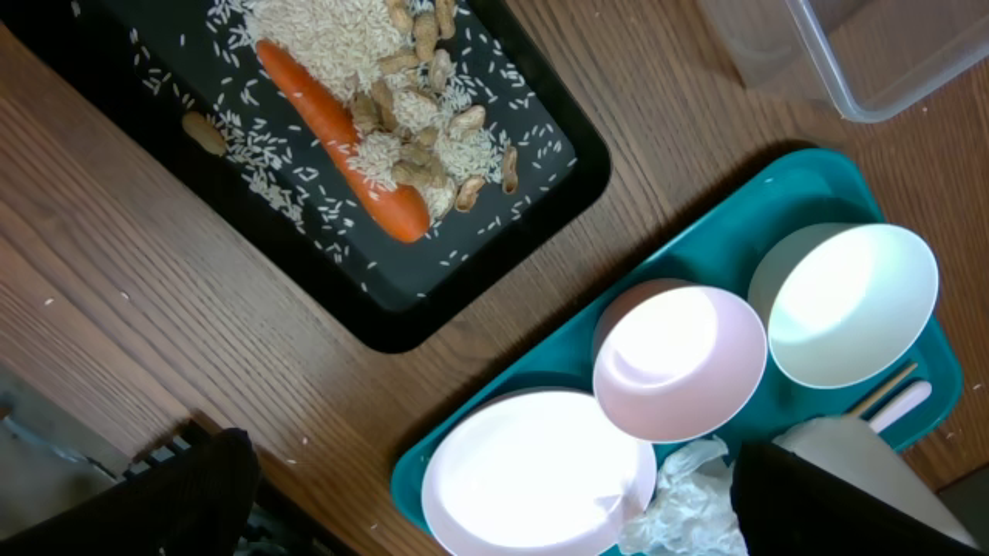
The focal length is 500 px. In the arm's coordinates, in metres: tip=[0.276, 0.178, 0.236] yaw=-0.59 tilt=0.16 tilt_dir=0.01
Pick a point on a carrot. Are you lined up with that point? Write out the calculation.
Carrot: at (399, 213)
Spot straight below the gripper: (444, 199)
Error right in the image ≈ -0.027 m
Error up in the image ≈ -0.004 m
Image right, in the arm's axes = (cos(yaw), sin(yaw)) = (cos(-0.59), sin(-0.59)) = (0.831, -0.556)
Image up, in the arm's axes = (-sin(yaw), cos(yaw)) = (0.556, 0.831)
Move = error right × image right + error up × image up = -0.027 × (0.831, -0.556) + (-0.004) × (0.556, 0.831) = (-0.025, 0.012) m
New position = tip + move = (0.276, 0.178) + (-0.025, 0.012) = (0.251, 0.190) m
Length of the move = √((-0.025)² + 0.012²) = 0.028 m
Lined up (within 0.02 m)? 0.028 ≥ 0.02, so no
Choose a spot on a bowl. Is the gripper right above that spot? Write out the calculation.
Bowl: at (842, 288)
Spot straight below the gripper: (444, 199)
Error right in the image ≈ 0.293 m
Error up in the image ≈ -0.069 m
Image right, in the arm's axes = (cos(yaw), sin(yaw)) = (cos(-0.59), sin(-0.59)) = (0.831, -0.556)
Image up, in the arm's axes = (-sin(yaw), cos(yaw)) = (0.556, 0.831)
Move = error right × image right + error up × image up = 0.293 × (0.831, -0.556) + (-0.069) × (0.556, 0.831) = (0.205, -0.220) m
New position = tip + move = (0.276, 0.178) + (0.205, -0.220) = (0.481, -0.042) m
Length of the move = √(0.205² + (-0.220)²) = 0.301 m
Lined up (within 0.02 m)? 0.301 ≥ 0.02, so no
